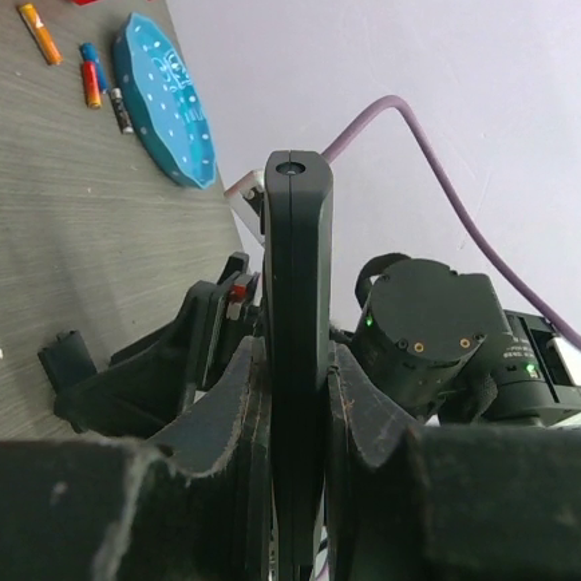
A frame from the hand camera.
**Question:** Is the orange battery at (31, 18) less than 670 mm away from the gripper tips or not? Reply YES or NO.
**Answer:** YES

